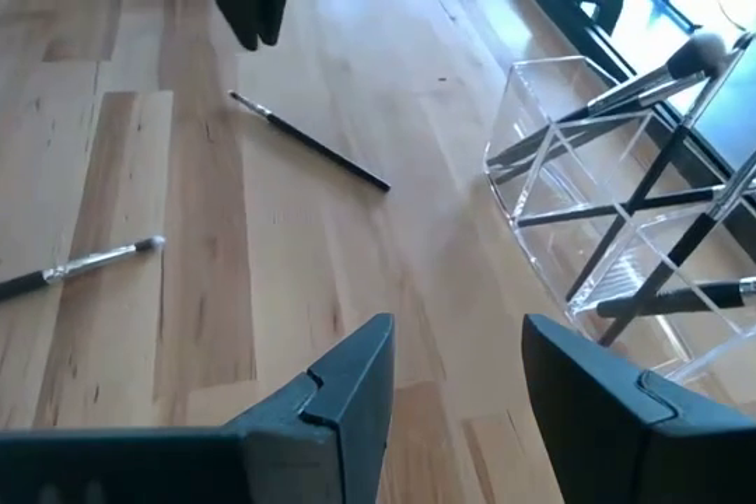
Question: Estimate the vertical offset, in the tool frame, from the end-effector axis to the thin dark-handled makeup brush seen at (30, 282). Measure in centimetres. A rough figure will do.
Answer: down: 3

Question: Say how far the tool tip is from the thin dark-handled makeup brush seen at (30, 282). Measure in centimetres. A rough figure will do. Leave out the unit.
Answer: 23

